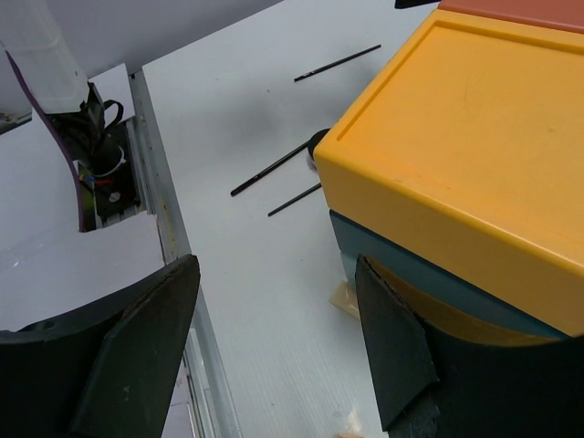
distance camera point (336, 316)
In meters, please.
roughly 0.411m

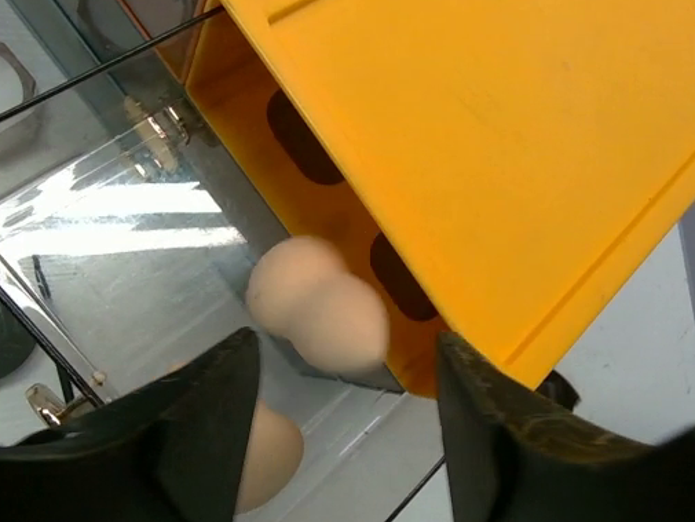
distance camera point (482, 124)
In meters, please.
roughly 0.192m

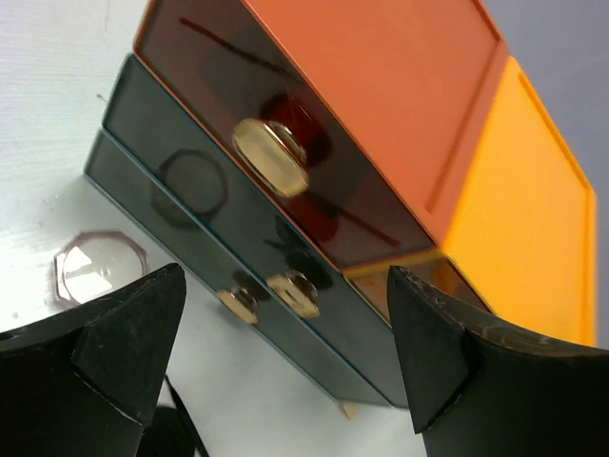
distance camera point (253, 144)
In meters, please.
roughly 0.166m

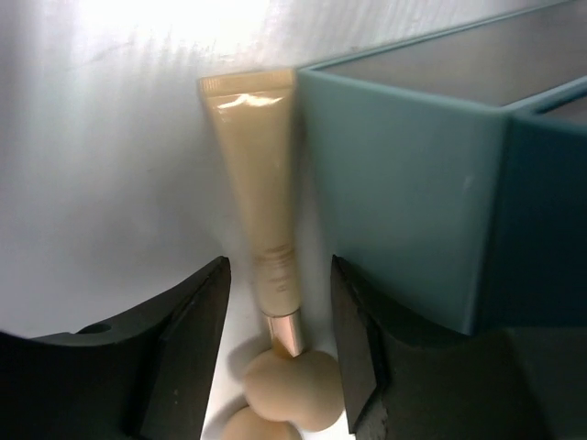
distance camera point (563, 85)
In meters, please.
roughly 0.068m

